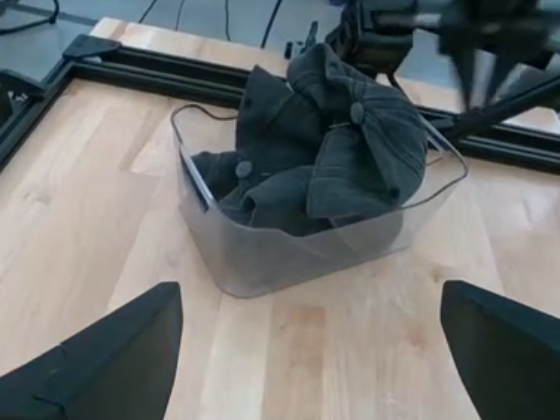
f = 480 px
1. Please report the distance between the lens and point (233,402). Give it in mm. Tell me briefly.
Seen from the camera, point (233,402) lies at a depth of 372 millimeters.
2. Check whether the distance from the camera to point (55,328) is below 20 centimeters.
No.
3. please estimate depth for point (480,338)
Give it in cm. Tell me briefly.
The z-distance from the camera to point (480,338) is 9.1 centimeters.
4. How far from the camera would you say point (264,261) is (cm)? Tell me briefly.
Relative to the camera, point (264,261) sits at a depth of 41.0 centimeters.
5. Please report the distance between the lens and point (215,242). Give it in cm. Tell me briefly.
The camera sees point (215,242) at a depth of 41.3 centimeters.
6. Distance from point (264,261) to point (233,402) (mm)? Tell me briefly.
Straight-line distance, point (233,402) to point (264,261): 115 millimeters.
